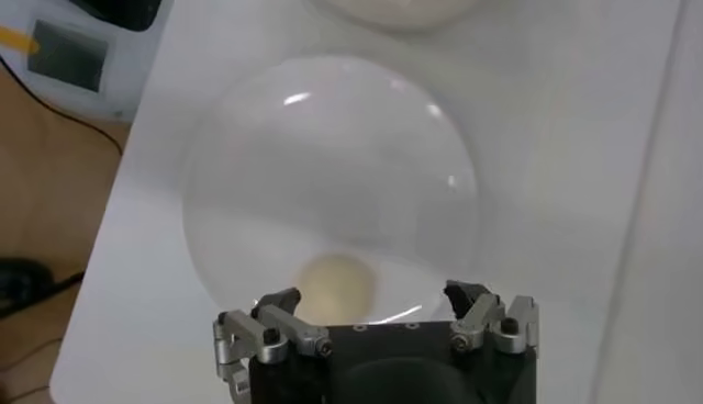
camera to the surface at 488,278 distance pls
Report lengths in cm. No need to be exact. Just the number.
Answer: 43
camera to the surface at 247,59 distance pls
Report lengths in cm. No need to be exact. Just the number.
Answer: 39
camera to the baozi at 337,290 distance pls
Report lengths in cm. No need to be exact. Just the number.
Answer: 39
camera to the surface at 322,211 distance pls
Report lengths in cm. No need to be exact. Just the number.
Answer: 40
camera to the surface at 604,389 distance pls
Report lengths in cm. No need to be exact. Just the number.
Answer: 44
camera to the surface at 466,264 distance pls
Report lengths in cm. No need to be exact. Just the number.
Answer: 42
